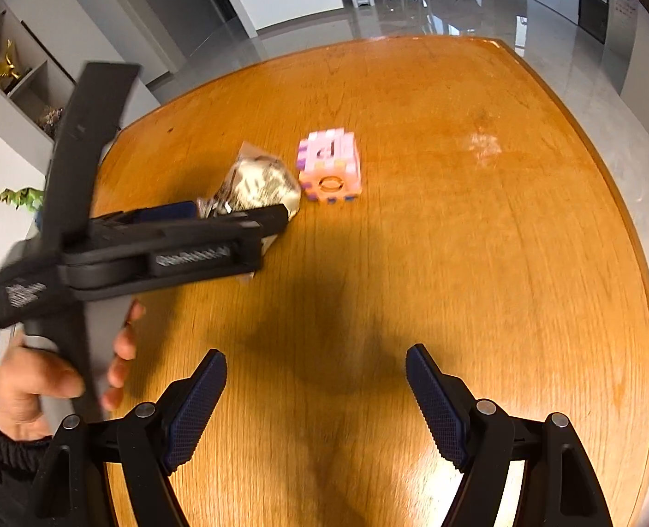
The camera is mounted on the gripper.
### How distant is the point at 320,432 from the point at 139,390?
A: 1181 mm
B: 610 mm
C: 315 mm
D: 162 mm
D

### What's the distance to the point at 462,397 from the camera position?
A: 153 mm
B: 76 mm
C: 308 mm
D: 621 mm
B

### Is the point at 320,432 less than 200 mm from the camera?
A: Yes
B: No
A

